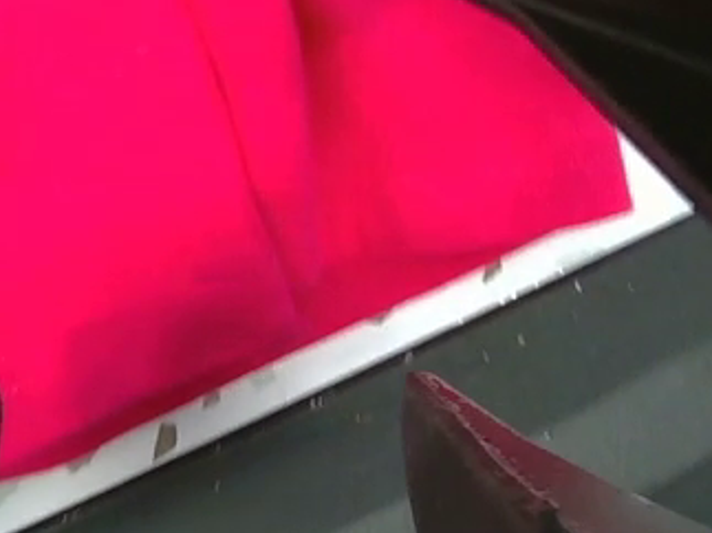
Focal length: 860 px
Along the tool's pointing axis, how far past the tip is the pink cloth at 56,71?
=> 2.6in
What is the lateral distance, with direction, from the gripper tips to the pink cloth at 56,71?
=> 1.2in left
